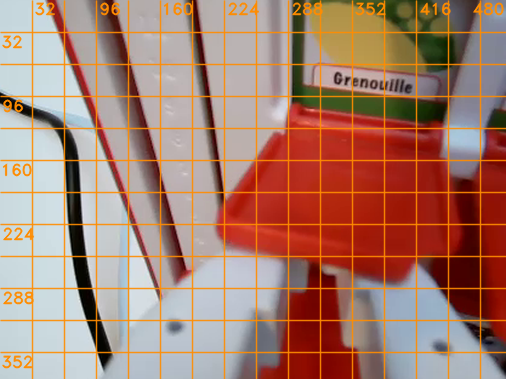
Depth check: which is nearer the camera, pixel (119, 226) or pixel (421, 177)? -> pixel (421, 177)
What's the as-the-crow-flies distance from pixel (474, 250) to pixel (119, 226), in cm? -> 13.2 cm
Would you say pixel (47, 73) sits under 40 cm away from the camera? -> yes
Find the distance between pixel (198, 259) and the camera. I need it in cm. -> 11.5 cm
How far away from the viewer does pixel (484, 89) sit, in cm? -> 5.9 cm
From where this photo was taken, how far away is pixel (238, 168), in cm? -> 8.5 cm
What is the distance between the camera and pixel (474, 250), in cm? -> 7.3 cm
